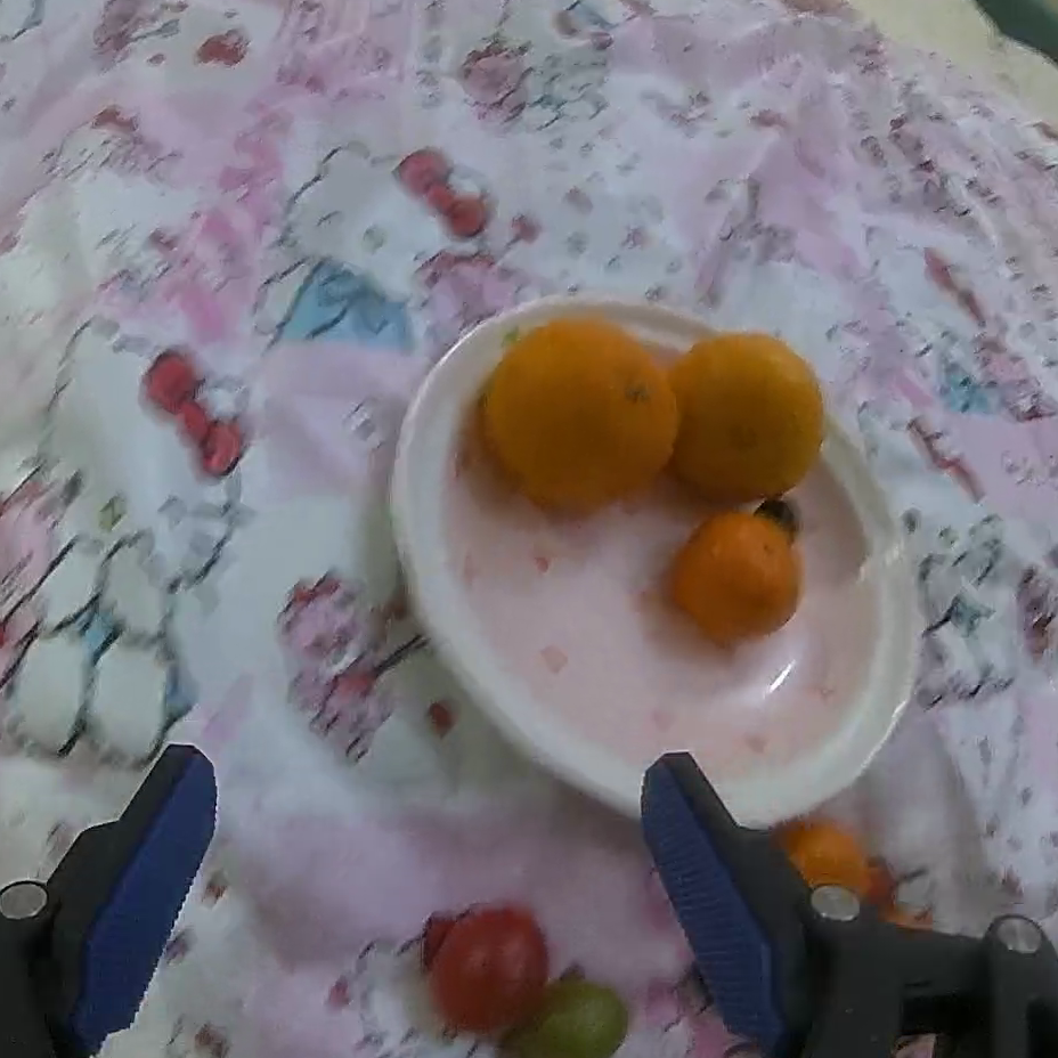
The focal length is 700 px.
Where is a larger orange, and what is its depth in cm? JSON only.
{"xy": [577, 414], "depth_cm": 20.0}
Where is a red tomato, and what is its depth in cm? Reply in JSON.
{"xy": [488, 975], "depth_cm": 15.9}
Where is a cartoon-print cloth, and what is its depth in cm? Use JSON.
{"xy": [273, 127], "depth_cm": 28.2}
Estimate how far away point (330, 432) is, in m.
0.222
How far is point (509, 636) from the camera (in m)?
0.209
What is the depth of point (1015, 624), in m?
0.240
